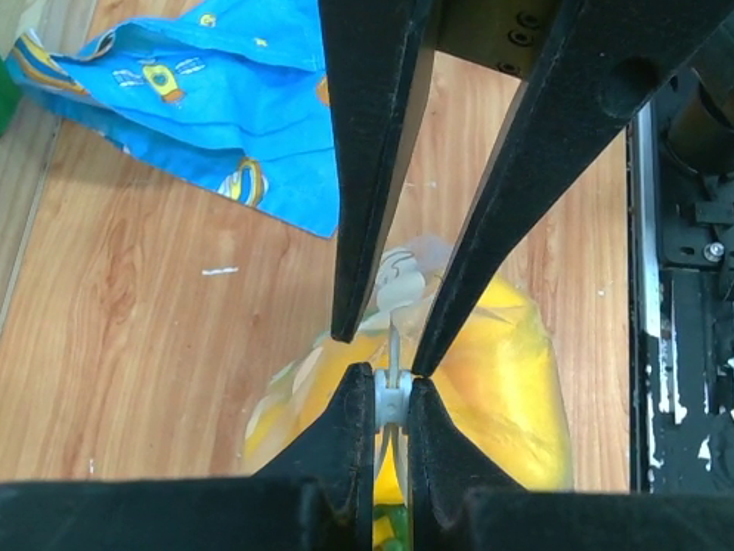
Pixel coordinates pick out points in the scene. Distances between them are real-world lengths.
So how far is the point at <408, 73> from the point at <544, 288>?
0.333 meters.
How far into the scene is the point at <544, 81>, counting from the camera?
0.090 meters.
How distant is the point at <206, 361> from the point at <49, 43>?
0.281 meters.
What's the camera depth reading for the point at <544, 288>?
0.406 meters.
